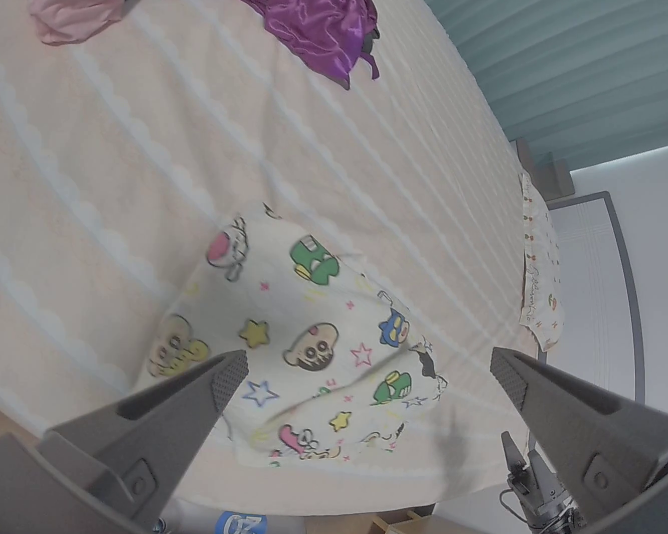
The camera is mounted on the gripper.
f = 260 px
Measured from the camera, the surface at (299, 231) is 23 centimeters away.
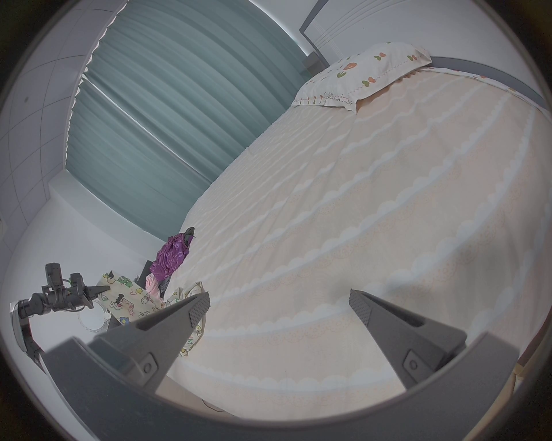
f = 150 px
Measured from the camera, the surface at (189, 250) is 66 centimeters away.
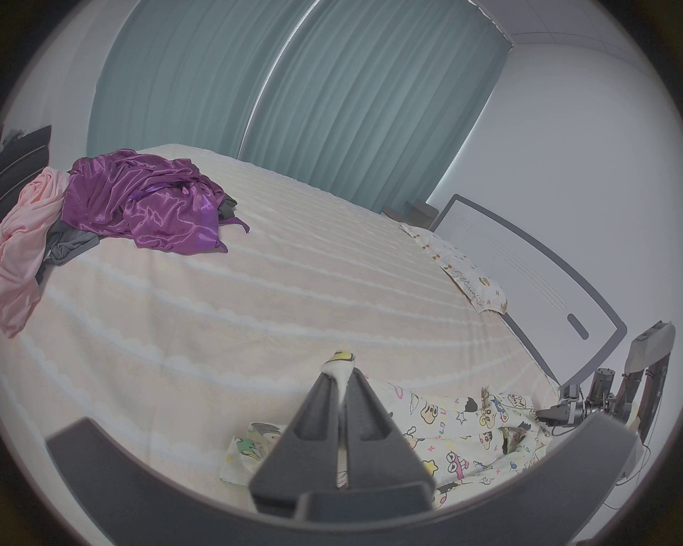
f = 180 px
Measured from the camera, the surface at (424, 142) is 128 centimeters away.
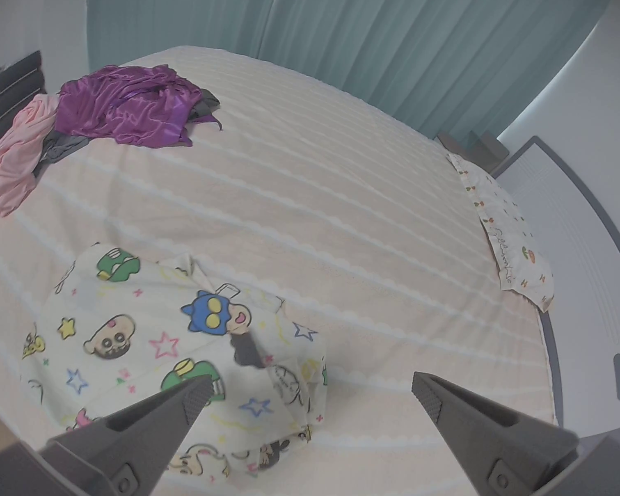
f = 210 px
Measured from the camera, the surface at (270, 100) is 58 centimeters away.
